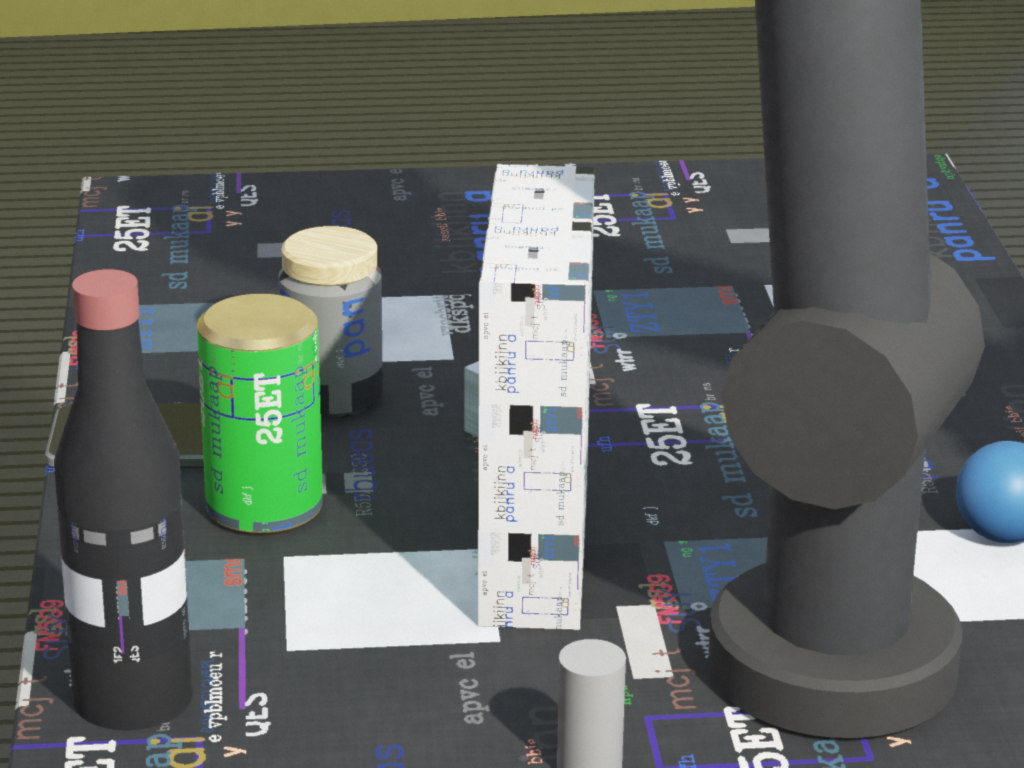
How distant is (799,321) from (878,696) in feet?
0.660

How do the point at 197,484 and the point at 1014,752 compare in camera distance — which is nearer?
the point at 1014,752

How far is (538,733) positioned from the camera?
51.87 inches

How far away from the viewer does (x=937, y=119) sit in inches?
164.63

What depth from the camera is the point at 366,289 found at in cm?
157.4

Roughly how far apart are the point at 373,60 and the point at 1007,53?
106.1 centimetres

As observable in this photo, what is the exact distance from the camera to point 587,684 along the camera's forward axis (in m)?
1.252

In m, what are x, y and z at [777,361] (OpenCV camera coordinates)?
(0.124, -0.011, 1.243)

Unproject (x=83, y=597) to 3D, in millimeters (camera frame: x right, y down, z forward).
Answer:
(-208, 103, 1287)

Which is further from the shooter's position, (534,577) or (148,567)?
(534,577)

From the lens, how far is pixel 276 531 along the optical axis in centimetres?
148.1

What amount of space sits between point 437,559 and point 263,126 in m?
2.733

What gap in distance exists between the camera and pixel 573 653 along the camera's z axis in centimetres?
126.6

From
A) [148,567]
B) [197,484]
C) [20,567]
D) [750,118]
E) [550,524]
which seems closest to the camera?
[148,567]

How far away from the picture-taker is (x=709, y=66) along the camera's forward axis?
14.375ft

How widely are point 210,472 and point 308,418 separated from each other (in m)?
0.065

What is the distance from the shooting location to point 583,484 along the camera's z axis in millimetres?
1367
